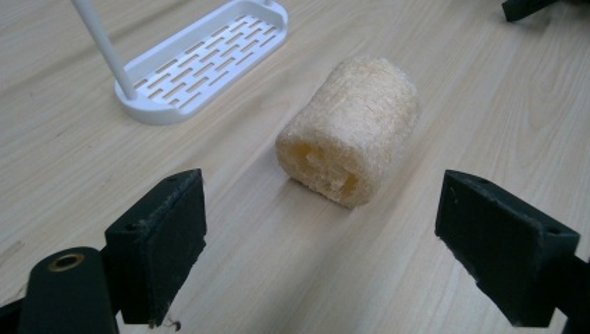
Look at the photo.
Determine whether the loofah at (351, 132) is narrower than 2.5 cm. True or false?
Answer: false
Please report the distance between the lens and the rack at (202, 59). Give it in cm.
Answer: 26.0 cm.
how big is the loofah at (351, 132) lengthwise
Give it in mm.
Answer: My estimate is 87 mm.
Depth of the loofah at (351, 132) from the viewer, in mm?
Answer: Roughly 145 mm.
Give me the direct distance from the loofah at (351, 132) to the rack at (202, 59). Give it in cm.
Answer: Approximately 17.4 cm.
